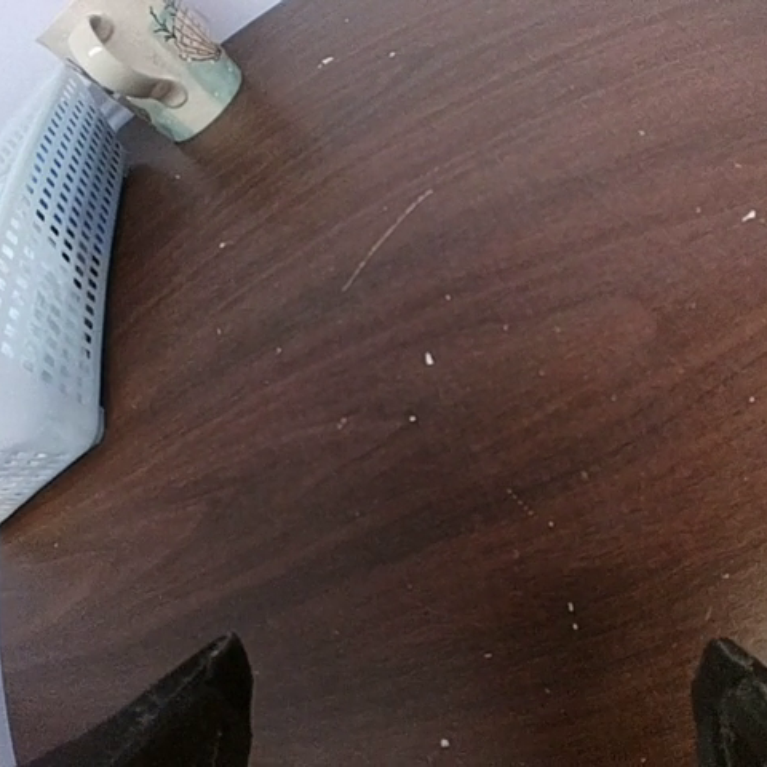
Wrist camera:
Scanning the image from left to right, would you reach the cream mug after or before the gripper?
Answer: Before.
If I crop the image to keep only what lies left of the gripper, will the cream mug still be in the crop?
Answer: Yes.
